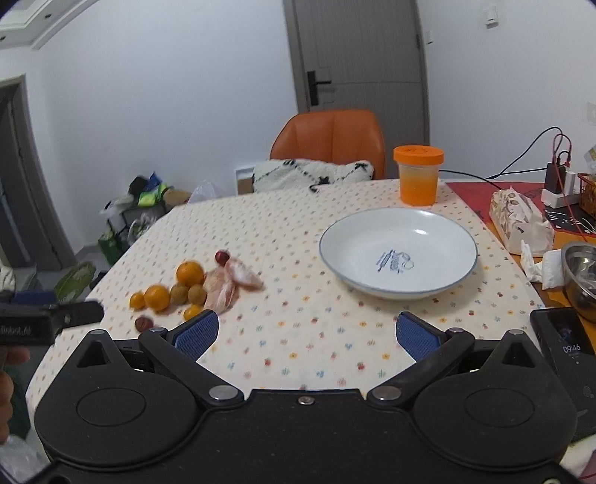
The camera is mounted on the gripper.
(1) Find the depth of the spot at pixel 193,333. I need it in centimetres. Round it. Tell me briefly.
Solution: Relative to the camera, the spot at pixel 193,333 sits at a depth of 11 centimetres.
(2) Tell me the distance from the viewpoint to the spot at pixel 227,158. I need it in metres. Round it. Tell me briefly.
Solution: From the viewpoint of this photo, the spot at pixel 227,158 is 1.81 metres away.
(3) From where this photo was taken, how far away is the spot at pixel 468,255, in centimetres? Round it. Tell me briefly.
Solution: The distance between the lens and the spot at pixel 468,255 is 30 centimetres.
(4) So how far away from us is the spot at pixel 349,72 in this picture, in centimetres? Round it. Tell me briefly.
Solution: Seen from the camera, the spot at pixel 349,72 lies at a depth of 150 centimetres.
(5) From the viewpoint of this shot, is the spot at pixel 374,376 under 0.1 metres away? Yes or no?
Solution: no
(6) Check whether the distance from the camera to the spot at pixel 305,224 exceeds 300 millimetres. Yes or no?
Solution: yes
